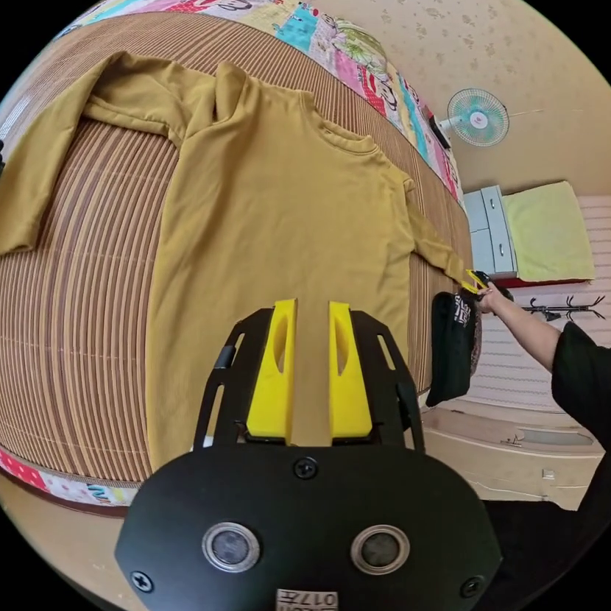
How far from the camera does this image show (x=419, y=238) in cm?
44.2

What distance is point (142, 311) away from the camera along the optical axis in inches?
5.68

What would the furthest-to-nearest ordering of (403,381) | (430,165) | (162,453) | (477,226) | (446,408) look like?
(446,408) → (477,226) → (430,165) → (162,453) → (403,381)

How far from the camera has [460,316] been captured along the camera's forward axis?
0.462 metres

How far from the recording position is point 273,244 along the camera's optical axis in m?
0.218

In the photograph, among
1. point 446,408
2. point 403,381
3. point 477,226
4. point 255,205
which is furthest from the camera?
point 446,408

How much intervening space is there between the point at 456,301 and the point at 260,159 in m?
0.553

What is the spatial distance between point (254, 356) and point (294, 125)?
0.323m

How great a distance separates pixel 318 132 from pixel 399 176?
198 millimetres

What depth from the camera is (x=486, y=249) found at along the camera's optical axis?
1289 mm

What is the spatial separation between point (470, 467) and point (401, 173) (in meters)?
1.636

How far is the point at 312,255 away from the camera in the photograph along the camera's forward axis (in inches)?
9.83

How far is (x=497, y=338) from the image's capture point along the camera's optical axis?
5.021 ft

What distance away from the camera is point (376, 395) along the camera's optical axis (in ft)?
0.231

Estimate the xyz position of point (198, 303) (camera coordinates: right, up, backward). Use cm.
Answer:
(-9.3, 0.2, -16.7)

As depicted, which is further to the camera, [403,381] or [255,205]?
[255,205]

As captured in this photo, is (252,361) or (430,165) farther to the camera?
(430,165)

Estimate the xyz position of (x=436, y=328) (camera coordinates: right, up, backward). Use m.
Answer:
(0.349, -0.061, -0.483)

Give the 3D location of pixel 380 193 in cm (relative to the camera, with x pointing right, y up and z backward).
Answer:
(13.9, 21.0, -34.0)

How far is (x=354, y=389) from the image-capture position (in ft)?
0.241

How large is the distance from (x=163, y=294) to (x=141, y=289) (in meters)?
0.024

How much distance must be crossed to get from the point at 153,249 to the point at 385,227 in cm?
34.2

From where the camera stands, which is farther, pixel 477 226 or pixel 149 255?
pixel 477 226
